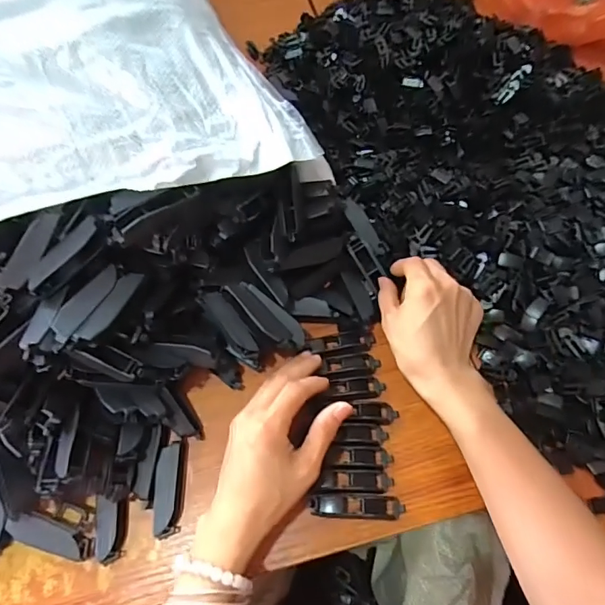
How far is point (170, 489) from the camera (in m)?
0.359
